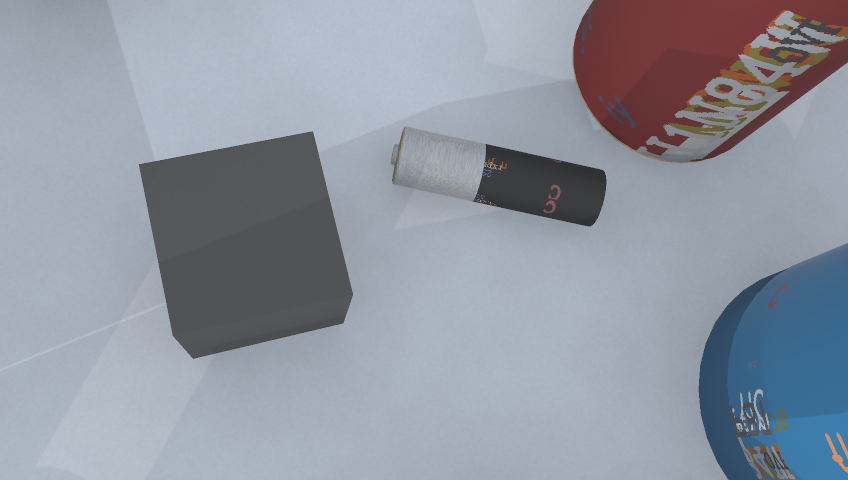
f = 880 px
Seen from the camera, the block at (246, 244) lies at a depth of 17.1cm.
Seen from the camera, the battery at (498, 176) lies at a depth of 20.5cm.
Seen from the camera, pixel (771, 458) lies at a depth of 18.5cm.
Seen from the camera, pixel (810, 268) lies at a depth of 18.8cm.
